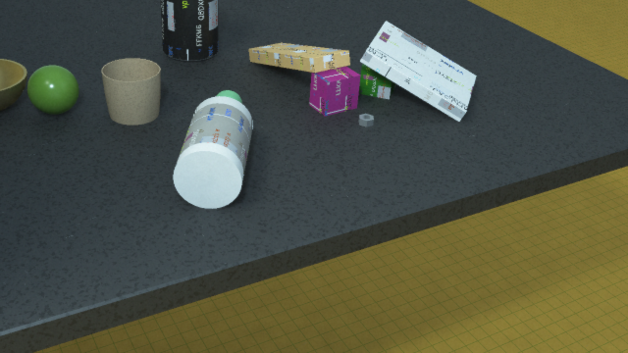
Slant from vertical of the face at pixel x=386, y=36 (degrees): 67
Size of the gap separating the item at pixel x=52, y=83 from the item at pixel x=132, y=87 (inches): 1.1
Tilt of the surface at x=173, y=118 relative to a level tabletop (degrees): 0
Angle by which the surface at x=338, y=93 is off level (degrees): 90
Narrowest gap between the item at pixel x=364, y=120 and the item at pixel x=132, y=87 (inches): 9.0
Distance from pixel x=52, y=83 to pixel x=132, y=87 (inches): 3.4
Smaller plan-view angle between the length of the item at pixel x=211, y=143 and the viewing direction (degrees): 1
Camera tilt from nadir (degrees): 58
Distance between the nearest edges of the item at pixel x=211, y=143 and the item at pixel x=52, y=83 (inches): 5.8
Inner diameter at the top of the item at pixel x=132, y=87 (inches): 2.4
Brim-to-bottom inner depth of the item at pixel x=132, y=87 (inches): 2.1
